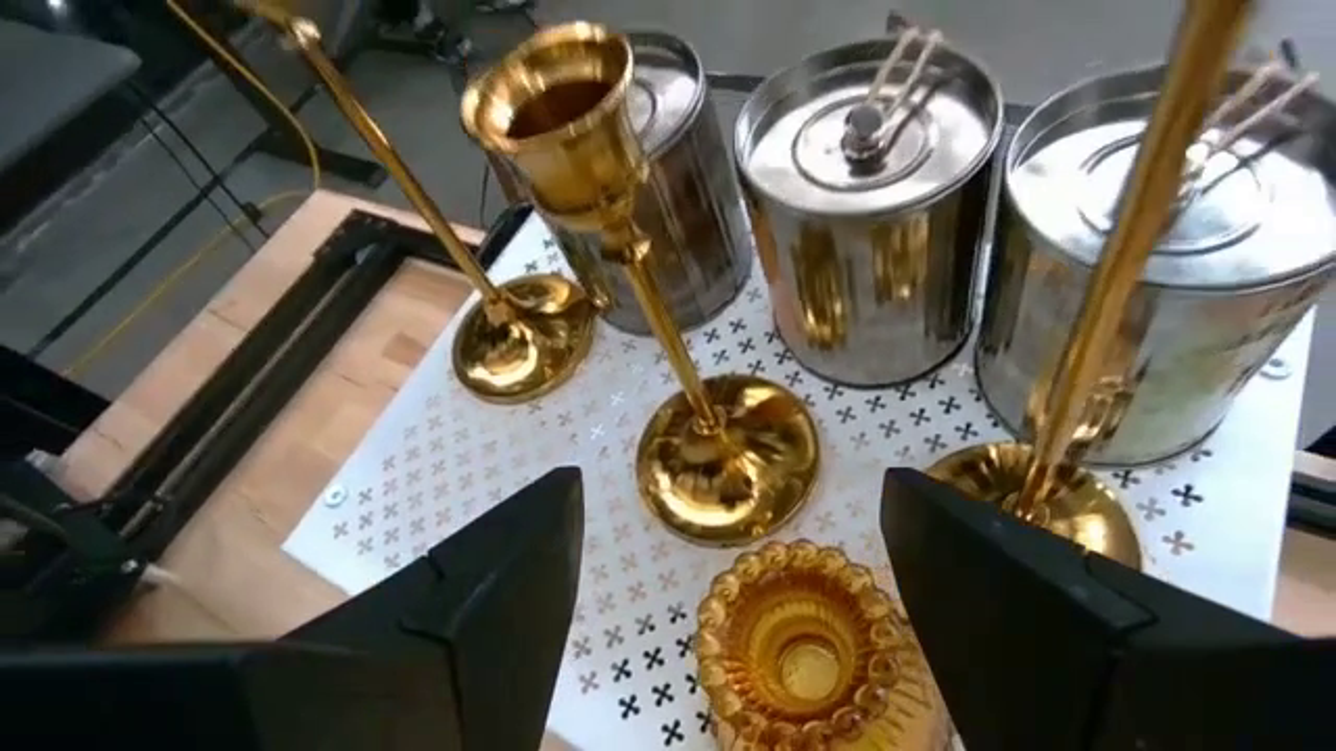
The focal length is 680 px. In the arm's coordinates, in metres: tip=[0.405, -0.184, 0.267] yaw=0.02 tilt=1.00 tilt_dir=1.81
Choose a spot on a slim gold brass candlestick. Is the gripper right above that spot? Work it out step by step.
Slim gold brass candlestick: at (725, 457)
Spot straight below the gripper: (838, 655)
Gap right in the image ≈ -0.028 m
Gap up in the image ≈ 0.062 m
Image right, in the arm's axes = (cos(yaw), sin(yaw)) = (cos(0.02), sin(0.02)) = (1.000, 0.020)
Image up, in the arm's axes = (-sin(yaw), cos(yaw)) = (-0.020, 1.000)
Move = gap right · image right + gap up · image up = -0.028 · (1.000, 0.020) + 0.062 · (-0.020, 1.000) = (-0.029, 0.061) m
New position = tip + move = (0.405, -0.184) + (-0.029, 0.061) = (0.376, -0.123) m
Length of the move = √((-0.029)² + 0.061²) = 0.068 m
Lined up (within 0.02 m)? 0.068 ≥ 0.02, so no
